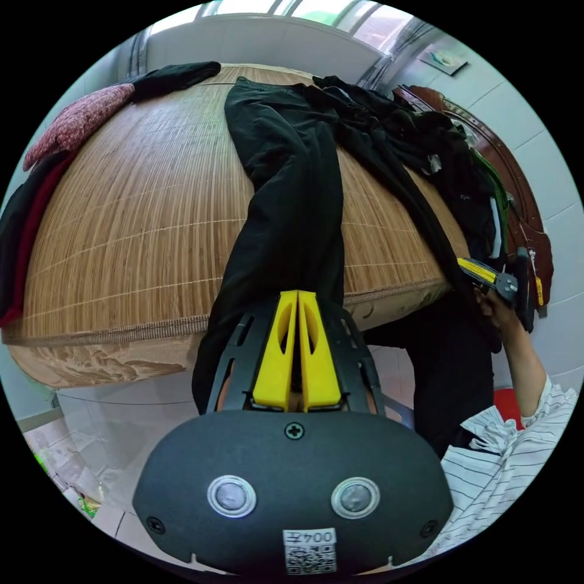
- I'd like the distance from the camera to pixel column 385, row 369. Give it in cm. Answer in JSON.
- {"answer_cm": 100.1}
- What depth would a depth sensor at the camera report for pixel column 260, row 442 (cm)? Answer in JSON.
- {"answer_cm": 4.3}
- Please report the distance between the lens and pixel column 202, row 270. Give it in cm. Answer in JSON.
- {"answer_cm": 17.2}
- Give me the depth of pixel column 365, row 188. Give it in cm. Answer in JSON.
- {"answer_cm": 30.3}
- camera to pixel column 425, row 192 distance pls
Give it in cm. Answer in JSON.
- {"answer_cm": 44.0}
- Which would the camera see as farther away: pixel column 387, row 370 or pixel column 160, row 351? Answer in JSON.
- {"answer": "pixel column 387, row 370"}
